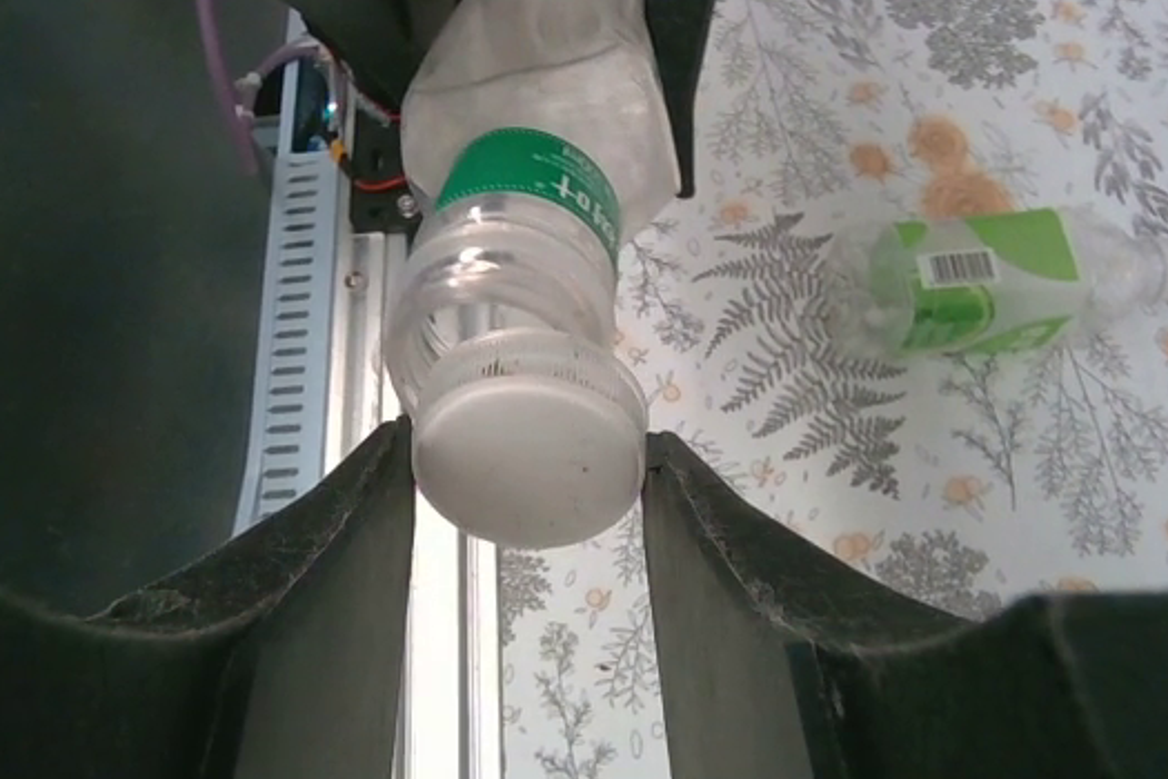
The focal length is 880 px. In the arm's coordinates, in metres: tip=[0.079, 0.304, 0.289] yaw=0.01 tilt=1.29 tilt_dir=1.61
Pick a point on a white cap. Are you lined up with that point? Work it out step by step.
White cap: pixel (530, 417)
Where the gripper would land, going straight down: (532, 449)
Error right in the image ≈ 0.001 m
Error up in the image ≈ 0.000 m
Image right, in the arm's axes = (cos(yaw), sin(yaw)) = (cos(0.01), sin(0.01)) = (1.000, 0.010)
Image up, in the arm's axes = (-sin(yaw), cos(yaw)) = (-0.010, 1.000)
Move = error right × image right + error up × image up = 0.001 × (1.000, 0.010) + 0.000 × (-0.010, 1.000) = (0.001, 0.000) m
Target = tip + move = (0.079, 0.304) + (0.001, 0.000) = (0.080, 0.304) m
Distance to move = √(0.001² + 0.000²) = 0.001 m
Lined up (within 0.02 m)? 0.001 < 0.02, so yes
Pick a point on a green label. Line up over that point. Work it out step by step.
Green label: pixel (510, 161)
Where the gripper would land, going straight down: (532, 449)
Error right in the image ≈ -0.005 m
Error up in the image ≈ 0.058 m
Image right, in the arm's axes = (cos(yaw), sin(yaw)) = (cos(0.01), sin(0.01)) = (1.000, 0.010)
Image up, in the arm's axes = (-sin(yaw), cos(yaw)) = (-0.010, 1.000)
Move = error right × image right + error up × image up = -0.005 × (1.000, 0.010) + 0.058 × (-0.010, 1.000) = (-0.006, 0.058) m
Target = tip + move = (0.079, 0.304) + (-0.006, 0.058) = (0.073, 0.362) m
Distance to move = √((-0.006)² + 0.058²) = 0.058 m
Lined up before moving (within 0.02 m)? 0.058 ≥ 0.02, so no
